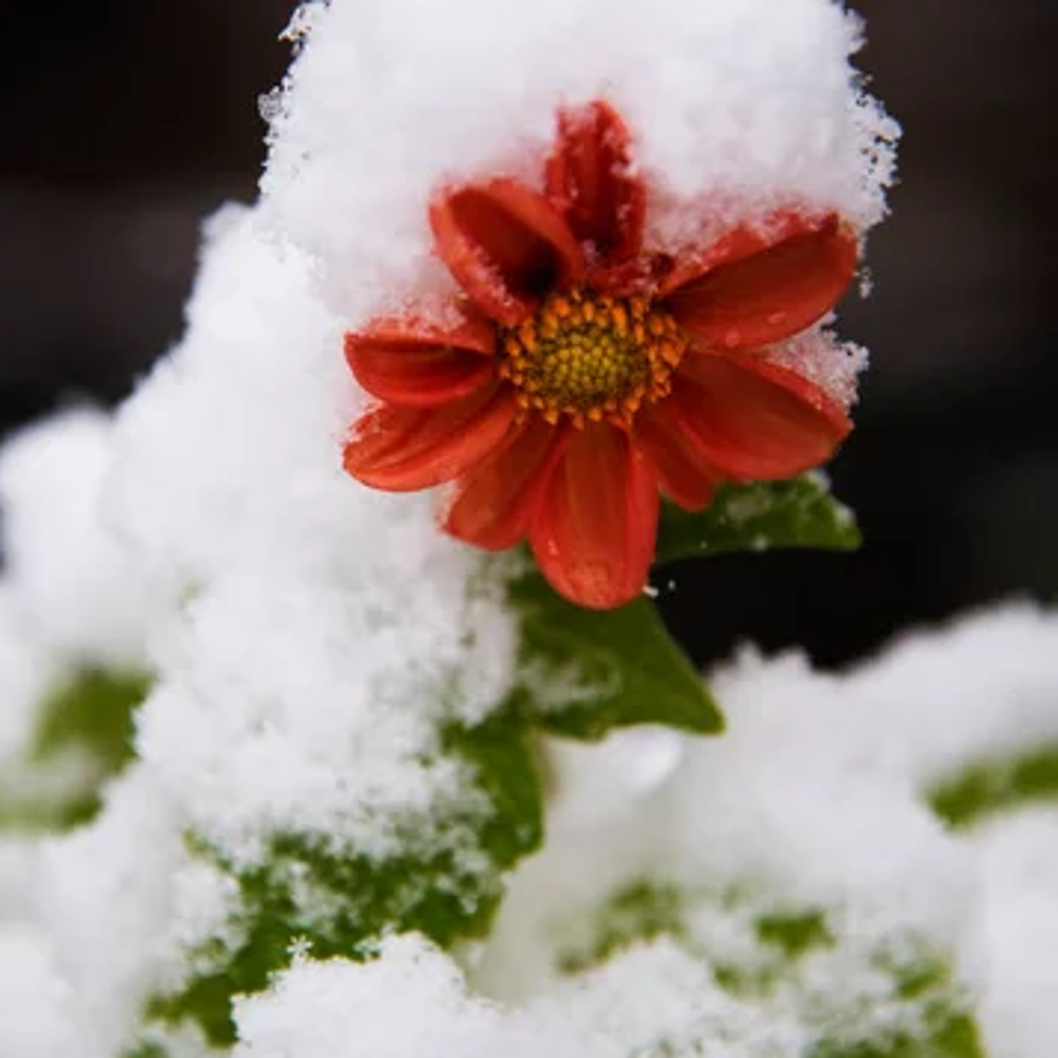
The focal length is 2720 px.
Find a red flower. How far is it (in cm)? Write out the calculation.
Location: (600, 363)
Endpoints: (345, 457), (854, 268)
Size in the image = √((854 - 345)² + (457 - 268)²) = 543 px
Physical size ≈ 7.0 cm
Distance = focal length · physical size / size in the image = 2720 · 7.0 / 543 = 35.1 cm
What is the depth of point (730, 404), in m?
0.356
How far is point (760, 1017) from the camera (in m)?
0.405
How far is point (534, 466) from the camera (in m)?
0.364
